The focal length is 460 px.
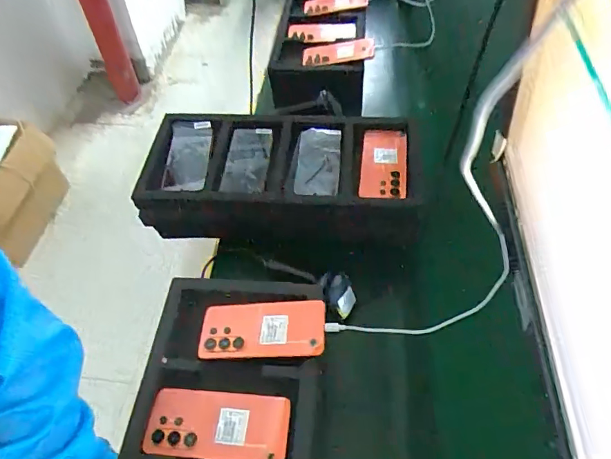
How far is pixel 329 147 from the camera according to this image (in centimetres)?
84.1

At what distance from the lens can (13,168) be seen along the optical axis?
5.312 ft

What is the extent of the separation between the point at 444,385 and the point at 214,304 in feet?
1.041

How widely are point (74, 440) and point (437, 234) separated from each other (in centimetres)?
57.8

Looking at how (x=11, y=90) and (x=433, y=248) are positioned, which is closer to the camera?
(x=433, y=248)

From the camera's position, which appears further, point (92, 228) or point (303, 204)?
point (92, 228)

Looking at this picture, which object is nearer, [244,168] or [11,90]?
[244,168]

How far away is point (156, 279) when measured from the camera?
1842 mm

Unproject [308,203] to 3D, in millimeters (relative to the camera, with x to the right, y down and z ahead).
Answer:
(5, -43, 758)

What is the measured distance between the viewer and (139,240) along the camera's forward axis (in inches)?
72.44

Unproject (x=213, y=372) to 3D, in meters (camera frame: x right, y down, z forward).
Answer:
(-0.118, 0.184, 0.591)

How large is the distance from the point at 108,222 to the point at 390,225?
1.412 metres

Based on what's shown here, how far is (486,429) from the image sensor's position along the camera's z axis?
47.2 centimetres

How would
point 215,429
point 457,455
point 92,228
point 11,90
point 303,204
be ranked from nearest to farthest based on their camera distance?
point 457,455 → point 215,429 → point 303,204 → point 11,90 → point 92,228

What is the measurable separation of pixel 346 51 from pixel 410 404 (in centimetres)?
78.1

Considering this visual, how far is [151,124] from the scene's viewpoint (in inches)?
82.40

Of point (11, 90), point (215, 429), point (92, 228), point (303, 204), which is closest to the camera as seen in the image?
point (215, 429)

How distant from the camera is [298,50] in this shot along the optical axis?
1139 millimetres

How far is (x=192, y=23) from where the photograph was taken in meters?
2.525

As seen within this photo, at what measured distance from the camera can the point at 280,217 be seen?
2.527 feet

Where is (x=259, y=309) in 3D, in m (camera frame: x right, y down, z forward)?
(-0.063, 0.110, 0.631)

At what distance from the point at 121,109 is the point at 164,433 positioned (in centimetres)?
177.2

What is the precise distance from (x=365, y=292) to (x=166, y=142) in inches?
17.72
